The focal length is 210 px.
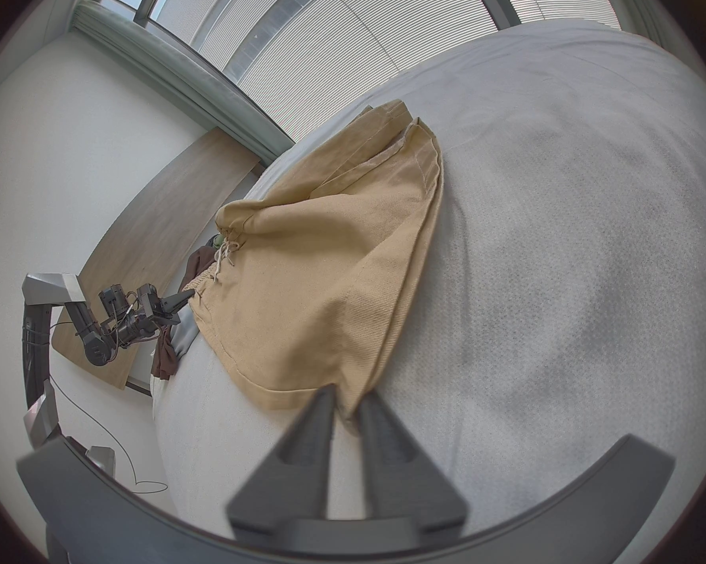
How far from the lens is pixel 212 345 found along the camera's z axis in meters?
0.218

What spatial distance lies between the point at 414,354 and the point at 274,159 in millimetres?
1489

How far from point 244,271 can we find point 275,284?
0.352 feet

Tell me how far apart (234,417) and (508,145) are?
0.295 metres

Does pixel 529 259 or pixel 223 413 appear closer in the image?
pixel 529 259

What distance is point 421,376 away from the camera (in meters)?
0.078

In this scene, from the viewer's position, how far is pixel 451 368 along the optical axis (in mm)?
72

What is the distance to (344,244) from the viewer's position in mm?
150

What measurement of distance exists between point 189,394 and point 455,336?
0.359 m

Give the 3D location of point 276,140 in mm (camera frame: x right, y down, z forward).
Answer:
(-474, -884, 1068)

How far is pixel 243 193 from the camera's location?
1.116m

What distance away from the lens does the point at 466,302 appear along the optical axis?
8.1cm

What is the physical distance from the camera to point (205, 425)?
163mm

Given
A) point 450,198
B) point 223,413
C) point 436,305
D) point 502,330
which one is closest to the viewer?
point 502,330

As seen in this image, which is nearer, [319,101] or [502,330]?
[502,330]

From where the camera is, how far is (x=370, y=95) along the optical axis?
0.531 meters

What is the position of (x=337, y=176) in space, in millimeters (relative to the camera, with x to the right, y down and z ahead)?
(-16, -116, 208)

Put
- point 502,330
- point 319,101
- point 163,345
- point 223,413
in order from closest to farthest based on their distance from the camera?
point 502,330 → point 223,413 → point 163,345 → point 319,101

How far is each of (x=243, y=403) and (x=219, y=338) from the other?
0.357ft

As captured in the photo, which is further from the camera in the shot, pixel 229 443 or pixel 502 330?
pixel 229 443

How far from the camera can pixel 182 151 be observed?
862mm

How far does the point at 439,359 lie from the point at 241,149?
61.35 inches

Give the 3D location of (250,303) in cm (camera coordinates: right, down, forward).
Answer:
(-11.1, 2.3, 20.7)
